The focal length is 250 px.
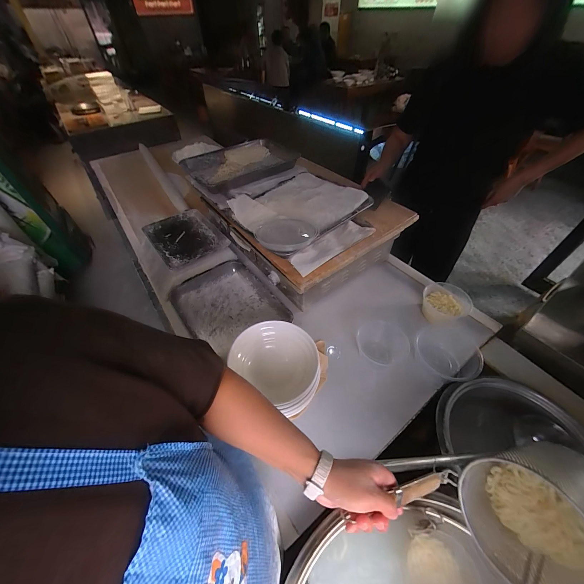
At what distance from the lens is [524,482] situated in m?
0.426

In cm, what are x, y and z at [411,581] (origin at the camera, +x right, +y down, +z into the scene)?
(26.5, 64.0, 56.3)

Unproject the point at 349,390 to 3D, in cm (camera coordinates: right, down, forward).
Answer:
(16.0, 27.7, 71.5)

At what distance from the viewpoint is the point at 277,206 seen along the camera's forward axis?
83.6 centimetres

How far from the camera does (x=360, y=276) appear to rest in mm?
1033

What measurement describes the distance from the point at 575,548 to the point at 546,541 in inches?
1.29

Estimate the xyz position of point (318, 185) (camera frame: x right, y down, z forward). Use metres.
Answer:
(0.093, -0.372, 0.888)

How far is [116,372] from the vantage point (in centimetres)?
21.2

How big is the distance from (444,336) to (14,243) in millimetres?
2266

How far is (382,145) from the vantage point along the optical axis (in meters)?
1.280

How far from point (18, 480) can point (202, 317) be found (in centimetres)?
76.6

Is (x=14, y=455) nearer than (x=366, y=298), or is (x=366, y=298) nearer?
(x=14, y=455)

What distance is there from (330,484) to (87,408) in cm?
28.9

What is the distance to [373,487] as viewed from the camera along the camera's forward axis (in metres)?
0.321

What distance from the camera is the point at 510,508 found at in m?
0.414

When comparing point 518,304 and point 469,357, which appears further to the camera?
point 518,304

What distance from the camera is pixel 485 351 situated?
799 mm

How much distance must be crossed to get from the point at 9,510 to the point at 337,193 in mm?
892

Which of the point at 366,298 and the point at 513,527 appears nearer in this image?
the point at 513,527

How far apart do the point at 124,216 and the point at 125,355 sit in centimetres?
137.9

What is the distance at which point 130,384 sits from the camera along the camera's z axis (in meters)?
0.221

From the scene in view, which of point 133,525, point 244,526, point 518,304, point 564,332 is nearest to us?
point 133,525

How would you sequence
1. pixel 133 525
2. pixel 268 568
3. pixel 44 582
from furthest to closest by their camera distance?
pixel 268 568 > pixel 133 525 > pixel 44 582
